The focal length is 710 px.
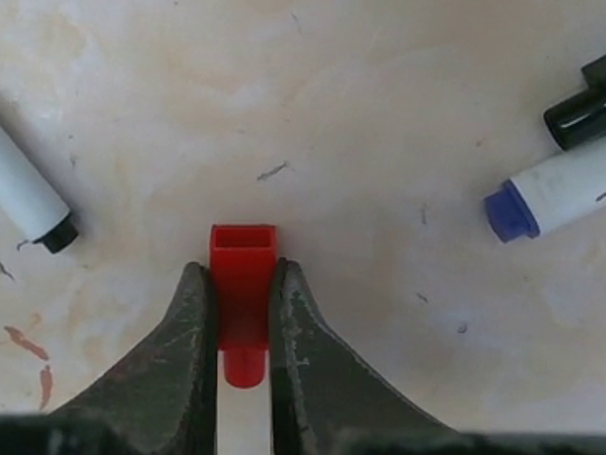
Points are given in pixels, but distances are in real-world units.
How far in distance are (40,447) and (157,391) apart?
0.163 ft

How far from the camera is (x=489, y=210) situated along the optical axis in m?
0.15

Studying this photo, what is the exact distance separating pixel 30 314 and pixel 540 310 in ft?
0.37

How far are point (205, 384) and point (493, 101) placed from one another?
85 mm

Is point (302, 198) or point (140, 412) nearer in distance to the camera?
point (140, 412)

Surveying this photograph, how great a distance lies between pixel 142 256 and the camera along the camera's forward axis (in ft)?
0.49

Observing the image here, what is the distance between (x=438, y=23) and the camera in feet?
0.44

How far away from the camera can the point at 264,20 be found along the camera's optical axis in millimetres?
131

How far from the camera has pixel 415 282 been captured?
156 millimetres

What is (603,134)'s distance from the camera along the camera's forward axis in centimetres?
13.7

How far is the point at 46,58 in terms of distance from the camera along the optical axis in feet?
0.43

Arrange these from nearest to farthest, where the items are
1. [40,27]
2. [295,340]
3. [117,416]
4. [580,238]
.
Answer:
[117,416], [295,340], [40,27], [580,238]

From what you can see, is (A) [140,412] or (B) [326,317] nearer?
(A) [140,412]

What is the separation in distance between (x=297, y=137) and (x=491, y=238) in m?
0.05

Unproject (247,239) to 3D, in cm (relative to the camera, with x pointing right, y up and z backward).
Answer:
(-1.1, -0.2, -14.3)

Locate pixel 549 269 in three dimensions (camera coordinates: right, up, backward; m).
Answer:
(0.053, -0.009, -0.157)

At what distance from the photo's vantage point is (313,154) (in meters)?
0.14
